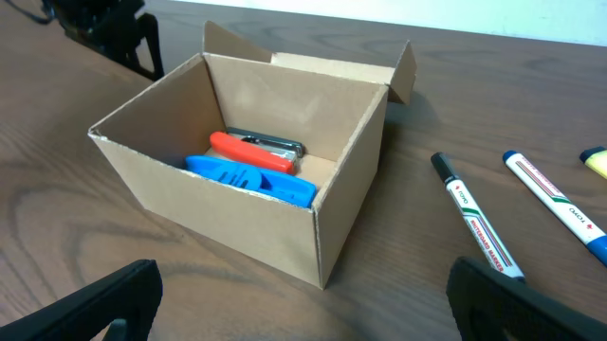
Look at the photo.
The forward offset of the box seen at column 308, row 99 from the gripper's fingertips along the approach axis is 20.9cm.
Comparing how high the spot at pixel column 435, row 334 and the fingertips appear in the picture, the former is lower.
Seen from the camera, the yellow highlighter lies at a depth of 28.1cm.
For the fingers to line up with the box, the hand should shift 0.6cm right.
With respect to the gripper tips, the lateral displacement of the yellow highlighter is 26.9cm right.
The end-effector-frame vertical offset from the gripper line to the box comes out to 1.2cm up.
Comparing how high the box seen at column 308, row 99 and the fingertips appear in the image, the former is higher.
